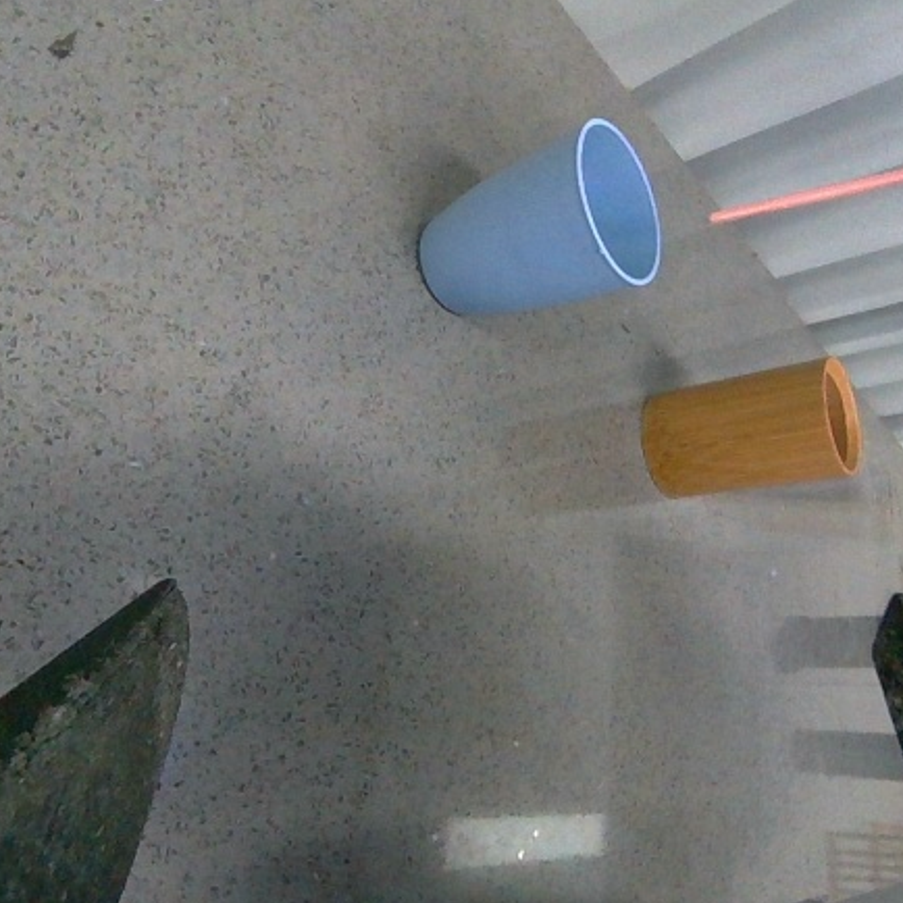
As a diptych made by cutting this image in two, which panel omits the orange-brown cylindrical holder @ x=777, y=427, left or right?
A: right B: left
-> B
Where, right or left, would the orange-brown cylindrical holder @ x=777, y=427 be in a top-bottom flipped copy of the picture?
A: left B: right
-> B
